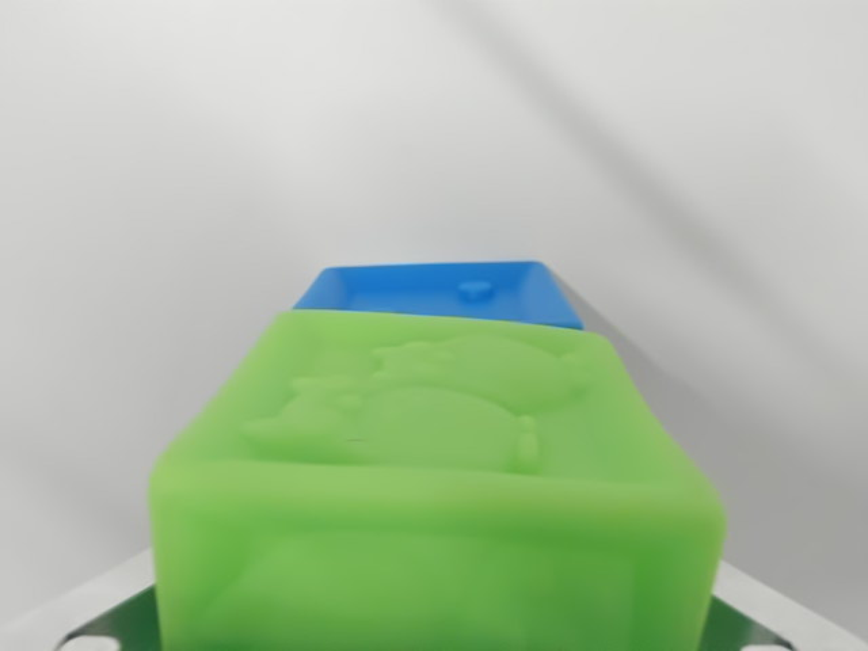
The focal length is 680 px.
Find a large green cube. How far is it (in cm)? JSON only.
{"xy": [522, 529], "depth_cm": 6.7}
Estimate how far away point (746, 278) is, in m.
0.165
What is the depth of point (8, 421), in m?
0.173
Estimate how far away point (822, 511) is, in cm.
18.2
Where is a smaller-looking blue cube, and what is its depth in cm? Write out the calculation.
Position in the image: (475, 290)
Edge pixels: (316, 278), (563, 296)
Size in pixels = sqrt((563 - 316)^2 + (296 - 278)^2) = 248 px
True size ≈ 5.6 cm
Distance from the camera = focal length * true size / size in pixels = 680 * 5.6 / 248 = 15.4 cm
